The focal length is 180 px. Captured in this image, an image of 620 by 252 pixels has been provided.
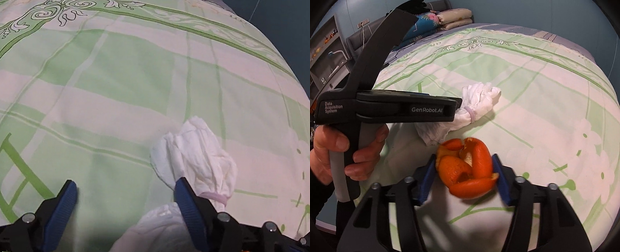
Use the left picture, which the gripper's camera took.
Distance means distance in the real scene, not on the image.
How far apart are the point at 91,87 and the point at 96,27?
140mm

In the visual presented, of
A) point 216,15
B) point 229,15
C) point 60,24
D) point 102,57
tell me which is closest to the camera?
point 102,57

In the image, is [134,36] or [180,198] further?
[134,36]

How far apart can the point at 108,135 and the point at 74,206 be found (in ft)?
0.209

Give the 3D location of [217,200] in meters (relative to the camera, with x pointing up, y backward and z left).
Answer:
(-0.049, -0.108, -0.044)

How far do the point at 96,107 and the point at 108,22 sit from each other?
0.611 ft

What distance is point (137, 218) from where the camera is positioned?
106mm

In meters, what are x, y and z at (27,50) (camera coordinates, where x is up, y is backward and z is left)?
(0.109, -0.182, 0.169)

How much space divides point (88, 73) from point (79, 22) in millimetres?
143

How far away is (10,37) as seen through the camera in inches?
7.66

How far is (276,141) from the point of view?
0.609 feet

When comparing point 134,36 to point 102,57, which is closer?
point 102,57

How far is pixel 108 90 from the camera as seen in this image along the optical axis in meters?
0.169

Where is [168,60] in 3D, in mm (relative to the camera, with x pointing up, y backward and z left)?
(85, -220, -19)

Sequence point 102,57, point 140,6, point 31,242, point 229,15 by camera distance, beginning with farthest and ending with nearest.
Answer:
point 229,15 → point 140,6 → point 102,57 → point 31,242

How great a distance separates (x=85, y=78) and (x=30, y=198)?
0.427ft

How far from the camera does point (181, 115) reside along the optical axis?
17.2 cm

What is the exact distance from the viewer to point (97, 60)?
0.632 ft

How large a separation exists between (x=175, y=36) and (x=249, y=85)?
141mm

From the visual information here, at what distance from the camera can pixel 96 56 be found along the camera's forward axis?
19.6 cm

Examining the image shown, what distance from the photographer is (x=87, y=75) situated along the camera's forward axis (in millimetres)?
176

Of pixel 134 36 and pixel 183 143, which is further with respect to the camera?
pixel 134 36

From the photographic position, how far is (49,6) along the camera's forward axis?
0.279 metres
